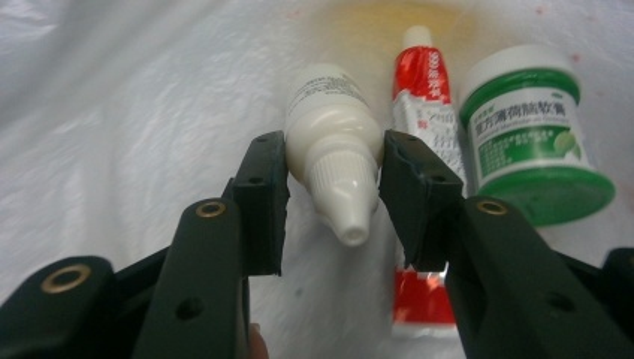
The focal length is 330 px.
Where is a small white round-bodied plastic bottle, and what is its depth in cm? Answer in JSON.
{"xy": [334, 130], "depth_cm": 10.0}
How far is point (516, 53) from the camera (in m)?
0.115
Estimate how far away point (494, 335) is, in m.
0.057
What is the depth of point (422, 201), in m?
0.079
